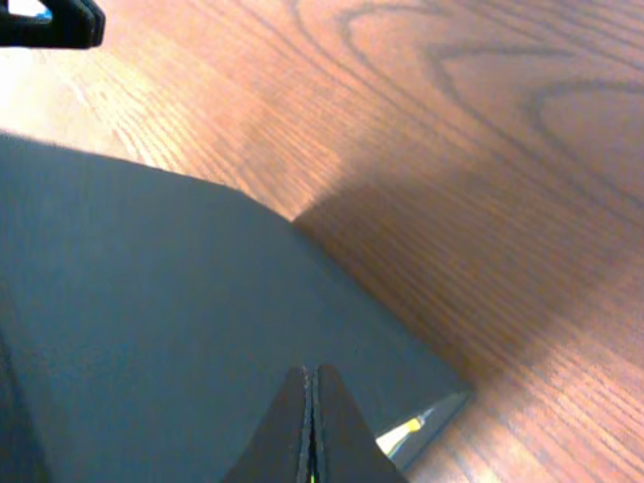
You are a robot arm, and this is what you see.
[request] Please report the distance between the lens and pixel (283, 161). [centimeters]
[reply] About 41.3 centimeters.
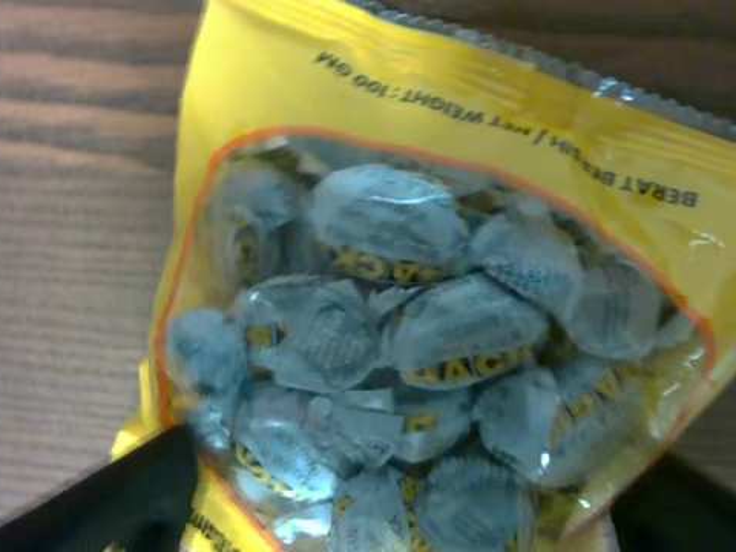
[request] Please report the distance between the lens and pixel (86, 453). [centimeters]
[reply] About 12.6 centimeters.
